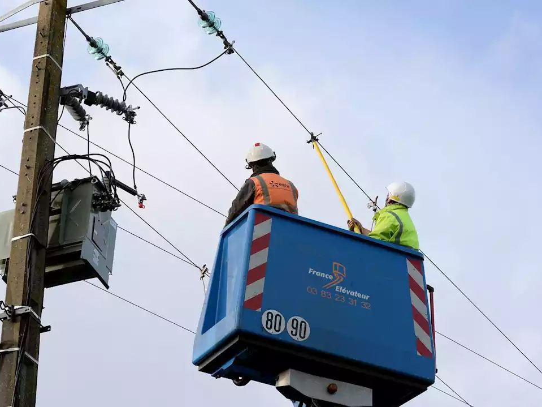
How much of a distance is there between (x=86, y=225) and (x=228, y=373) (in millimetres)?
2130

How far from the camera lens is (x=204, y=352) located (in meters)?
9.54

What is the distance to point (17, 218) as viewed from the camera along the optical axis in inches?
409

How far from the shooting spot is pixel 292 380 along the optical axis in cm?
931

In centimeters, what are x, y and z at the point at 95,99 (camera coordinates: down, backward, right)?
(-107, -1198, -180)

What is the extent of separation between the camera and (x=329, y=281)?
9.41m

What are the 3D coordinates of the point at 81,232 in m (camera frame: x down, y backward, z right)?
(0.27, -10.72, -1.74)

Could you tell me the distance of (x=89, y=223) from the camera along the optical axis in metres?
10.8

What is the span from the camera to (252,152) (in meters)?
10.8

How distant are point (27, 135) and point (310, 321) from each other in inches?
134

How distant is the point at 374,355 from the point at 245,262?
128cm

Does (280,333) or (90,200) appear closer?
(280,333)

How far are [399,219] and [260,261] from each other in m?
1.82

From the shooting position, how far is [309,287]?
30.4 ft

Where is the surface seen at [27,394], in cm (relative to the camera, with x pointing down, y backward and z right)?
(158, -960, -201)

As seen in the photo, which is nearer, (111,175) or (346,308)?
(346,308)

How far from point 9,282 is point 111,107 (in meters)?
2.78

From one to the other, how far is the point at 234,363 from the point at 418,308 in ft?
5.52

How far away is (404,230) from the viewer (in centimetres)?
1052

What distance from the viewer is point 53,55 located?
11.3 metres
